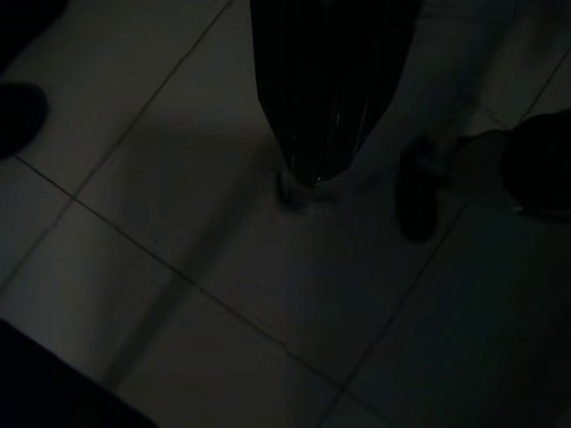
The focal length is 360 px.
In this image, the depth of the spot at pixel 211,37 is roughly 67.0 centimetres.
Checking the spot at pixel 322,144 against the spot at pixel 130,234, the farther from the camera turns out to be the spot at pixel 130,234.
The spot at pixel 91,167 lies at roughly 65.2 centimetres from the camera.
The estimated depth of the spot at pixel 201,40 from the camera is 67.0 centimetres.
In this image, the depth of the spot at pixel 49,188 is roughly 64.7 centimetres.
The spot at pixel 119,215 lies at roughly 64.3 centimetres from the camera.
